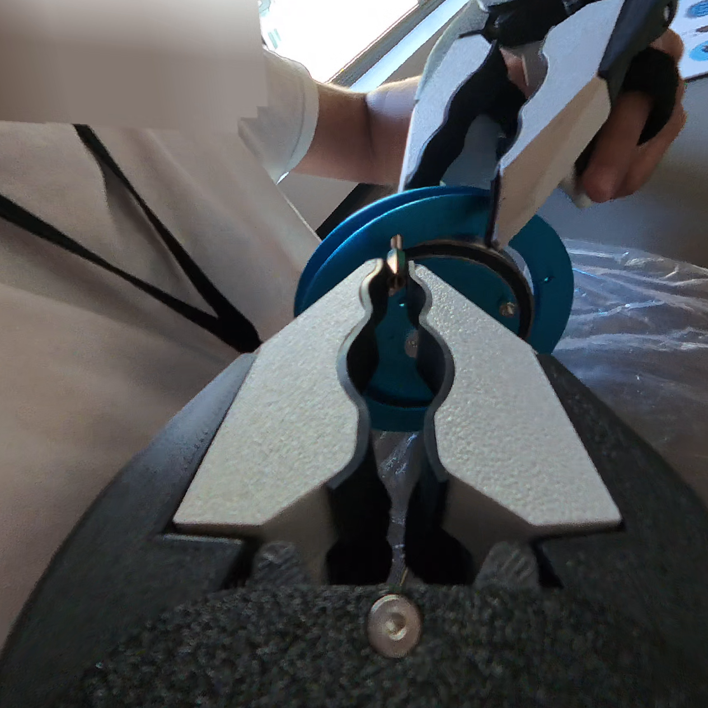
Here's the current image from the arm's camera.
- Is point (x=577, y=513) set back farther from the camera than the small brass pin @ (x=396, y=256)?
Options: No | Yes
- No
- Is it point (x=338, y=119) or point (x=32, y=341) that's farther from the camera?
Options: point (x=32, y=341) | point (x=338, y=119)
- point (x=338, y=119)
- Point (x=204, y=581) is how far from the camera?
Options: 6.3 cm | 13.5 cm
- 6.3 cm
- Which is farther from the spot the photo was taken from, point (x=29, y=144) or point (x=524, y=221)?
Options: point (x=524, y=221) | point (x=29, y=144)
- point (x=29, y=144)
